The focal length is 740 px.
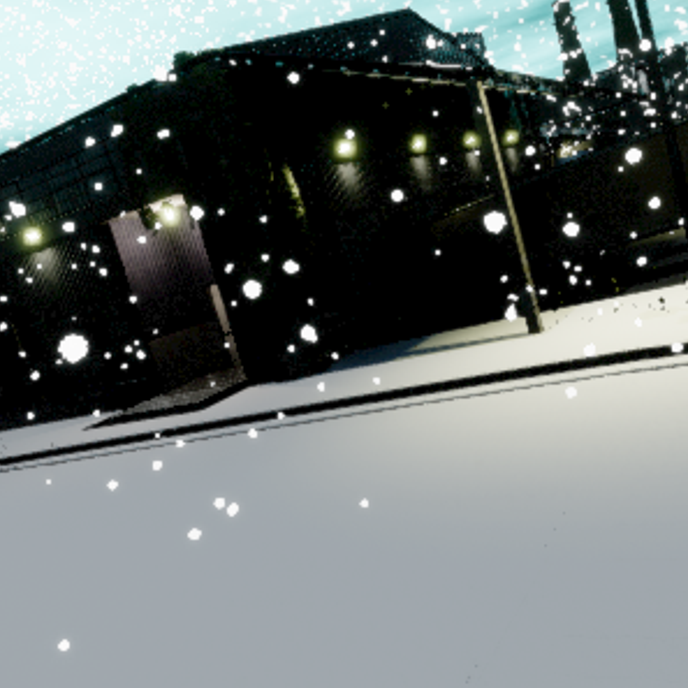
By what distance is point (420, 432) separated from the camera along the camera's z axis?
11460mm

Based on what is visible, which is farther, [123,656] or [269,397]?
[269,397]

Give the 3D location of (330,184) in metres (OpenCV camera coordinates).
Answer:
(-0.33, -4.44, 20.58)

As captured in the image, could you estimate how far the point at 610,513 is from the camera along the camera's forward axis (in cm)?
687

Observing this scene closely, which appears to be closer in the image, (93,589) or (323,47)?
(93,589)

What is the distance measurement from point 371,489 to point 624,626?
4.69 m

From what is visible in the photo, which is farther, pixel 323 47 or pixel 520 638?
pixel 323 47

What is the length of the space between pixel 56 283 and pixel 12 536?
11.3 meters

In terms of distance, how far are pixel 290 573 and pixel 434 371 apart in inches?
285

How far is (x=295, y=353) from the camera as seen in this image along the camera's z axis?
18.2m

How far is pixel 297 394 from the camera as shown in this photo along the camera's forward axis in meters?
16.2

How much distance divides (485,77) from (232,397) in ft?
31.0

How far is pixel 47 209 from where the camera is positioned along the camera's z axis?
2185 centimetres

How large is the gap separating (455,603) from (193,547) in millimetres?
4296

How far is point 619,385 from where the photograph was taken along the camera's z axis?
1073cm

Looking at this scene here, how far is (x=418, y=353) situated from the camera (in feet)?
55.5

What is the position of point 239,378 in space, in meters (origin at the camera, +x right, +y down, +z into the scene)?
(-2.67, 0.91, 19.66)

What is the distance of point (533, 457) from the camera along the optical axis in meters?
8.88

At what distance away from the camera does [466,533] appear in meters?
7.35

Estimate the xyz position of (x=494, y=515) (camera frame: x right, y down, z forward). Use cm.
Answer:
(157, 177, 757)

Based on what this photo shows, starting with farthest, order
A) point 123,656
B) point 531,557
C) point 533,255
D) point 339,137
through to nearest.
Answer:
point 533,255 → point 339,137 → point 123,656 → point 531,557

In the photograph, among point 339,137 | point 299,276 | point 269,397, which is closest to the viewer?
point 269,397

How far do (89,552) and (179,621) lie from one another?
142 inches
